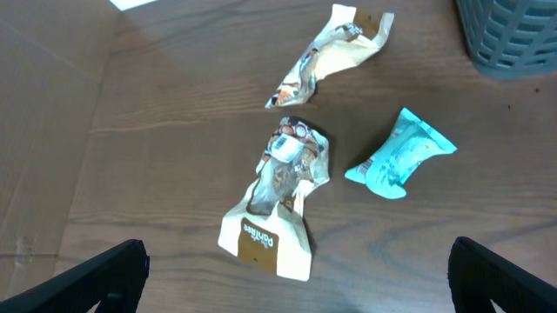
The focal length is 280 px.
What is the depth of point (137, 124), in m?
0.577
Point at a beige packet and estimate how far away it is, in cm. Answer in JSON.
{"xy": [264, 235], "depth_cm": 37.6}
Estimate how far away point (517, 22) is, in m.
0.271
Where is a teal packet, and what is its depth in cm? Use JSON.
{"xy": [416, 143], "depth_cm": 34.8}
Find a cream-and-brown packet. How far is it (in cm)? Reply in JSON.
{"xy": [352, 36], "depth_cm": 40.4}
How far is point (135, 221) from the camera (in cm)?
50.5
